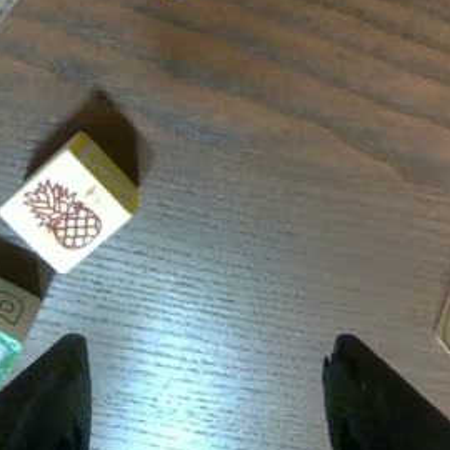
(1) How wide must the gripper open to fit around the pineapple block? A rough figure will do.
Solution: I'd say 4 cm.
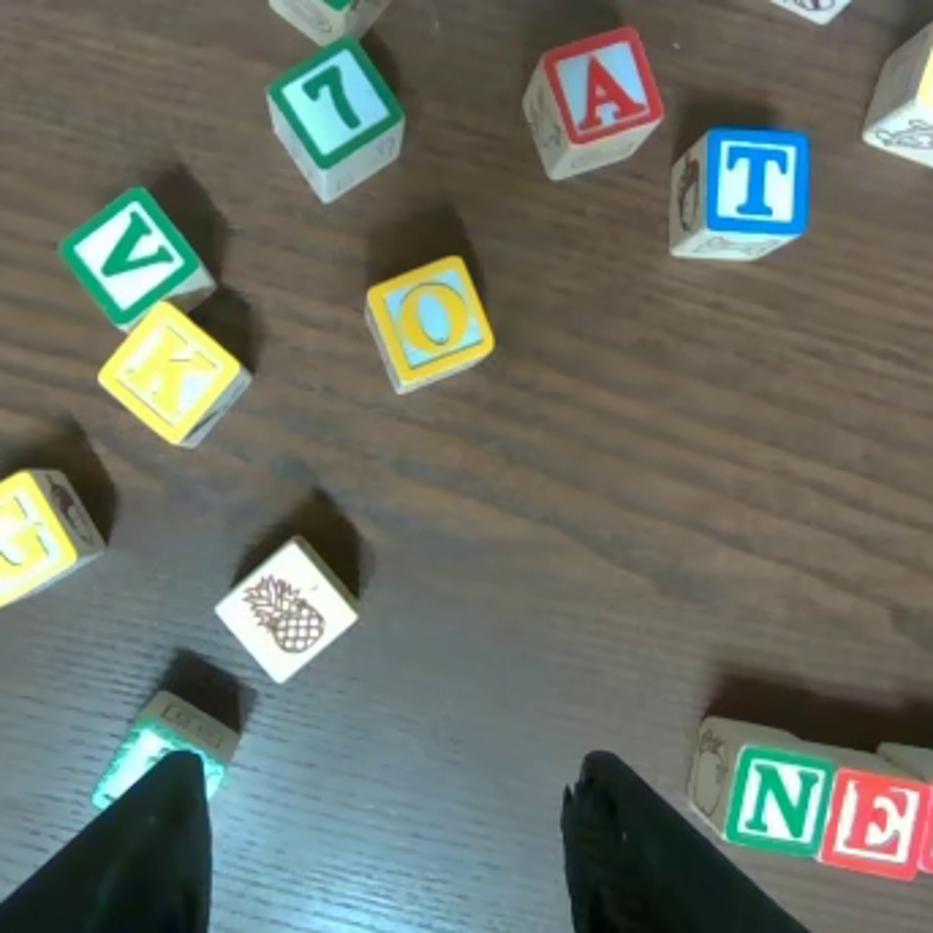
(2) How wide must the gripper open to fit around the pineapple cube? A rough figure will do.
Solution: I'd say 3 cm.
